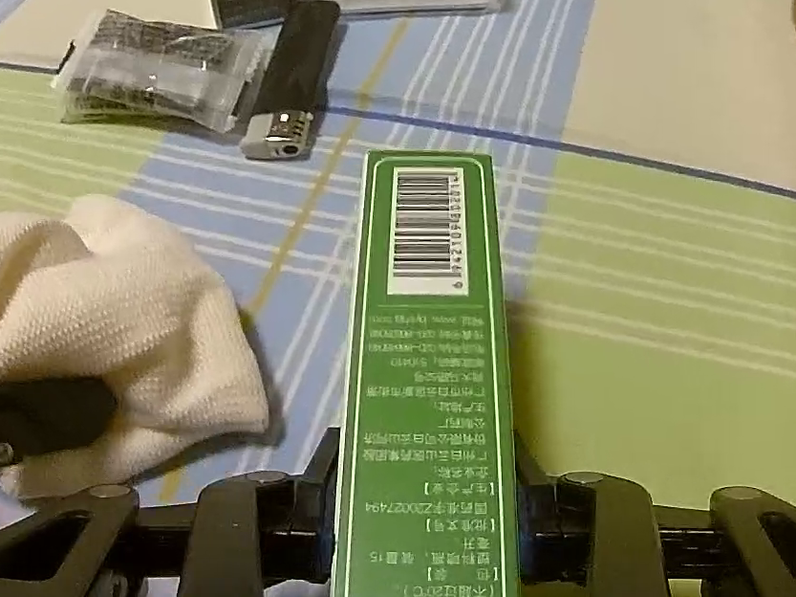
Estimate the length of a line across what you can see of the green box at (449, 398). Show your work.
Actual size ~ 2.6 cm
Edge pixels: (346, 398), (511, 398)
Size in the image = 511 - 346 = 165 px
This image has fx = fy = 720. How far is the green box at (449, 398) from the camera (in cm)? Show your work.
Depth = focal length * actual size / size in the image = 720 * 2.6 / 165 = 11.3 cm
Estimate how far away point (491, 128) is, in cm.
25.3
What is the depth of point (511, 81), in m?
0.27
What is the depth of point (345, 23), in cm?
29.4
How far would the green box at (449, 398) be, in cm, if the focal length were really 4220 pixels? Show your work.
Depth = focal length * actual size / size in the image = 4220 * 2.6 / 165 = 66.5 cm
